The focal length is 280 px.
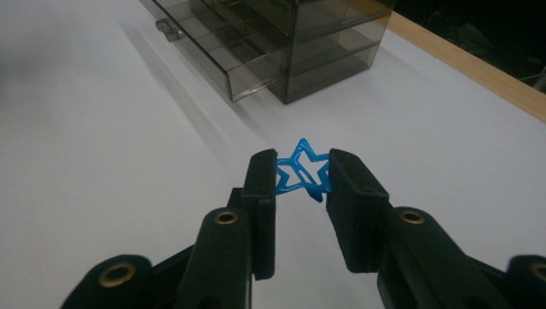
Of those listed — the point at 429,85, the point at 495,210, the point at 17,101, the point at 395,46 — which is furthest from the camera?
the point at 395,46

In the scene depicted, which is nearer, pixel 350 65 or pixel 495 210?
pixel 495 210

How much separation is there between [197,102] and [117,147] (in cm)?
8.8

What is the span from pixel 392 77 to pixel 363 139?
117mm

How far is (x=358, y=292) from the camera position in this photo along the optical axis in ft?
0.609

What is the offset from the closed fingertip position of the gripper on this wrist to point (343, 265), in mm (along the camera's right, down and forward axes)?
(41, 72, 84)

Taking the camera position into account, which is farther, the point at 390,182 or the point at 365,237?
the point at 390,182

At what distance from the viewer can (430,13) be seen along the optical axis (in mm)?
1611

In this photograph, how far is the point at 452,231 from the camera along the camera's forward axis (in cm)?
21.8

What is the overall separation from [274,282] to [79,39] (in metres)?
0.371

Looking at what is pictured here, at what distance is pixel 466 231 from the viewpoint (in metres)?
0.218

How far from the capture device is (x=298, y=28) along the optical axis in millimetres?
230

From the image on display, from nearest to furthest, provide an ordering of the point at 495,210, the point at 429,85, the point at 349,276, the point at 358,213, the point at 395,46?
the point at 358,213 < the point at 349,276 < the point at 495,210 < the point at 429,85 < the point at 395,46

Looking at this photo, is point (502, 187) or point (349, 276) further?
point (502, 187)

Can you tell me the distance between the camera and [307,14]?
226 mm

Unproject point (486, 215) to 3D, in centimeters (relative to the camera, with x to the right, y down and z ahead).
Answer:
(17.6, 5.1, 22.8)

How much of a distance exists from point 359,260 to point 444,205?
0.196m

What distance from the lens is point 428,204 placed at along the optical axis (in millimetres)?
232

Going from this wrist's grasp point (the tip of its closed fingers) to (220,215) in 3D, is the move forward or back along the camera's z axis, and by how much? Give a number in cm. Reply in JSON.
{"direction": "back", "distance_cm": 4.3}

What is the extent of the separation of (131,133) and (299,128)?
15.8 centimetres

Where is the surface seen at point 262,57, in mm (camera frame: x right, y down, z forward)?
(-9, -82, 237)

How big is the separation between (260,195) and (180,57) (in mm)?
315

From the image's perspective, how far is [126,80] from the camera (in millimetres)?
306

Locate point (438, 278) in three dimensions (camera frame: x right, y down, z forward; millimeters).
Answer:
(30, 23, 50)

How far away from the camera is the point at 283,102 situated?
29.4cm

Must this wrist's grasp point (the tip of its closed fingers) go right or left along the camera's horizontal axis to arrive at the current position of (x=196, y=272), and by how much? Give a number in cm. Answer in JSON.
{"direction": "left", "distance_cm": 2.3}

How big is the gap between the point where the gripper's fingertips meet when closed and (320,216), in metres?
0.118
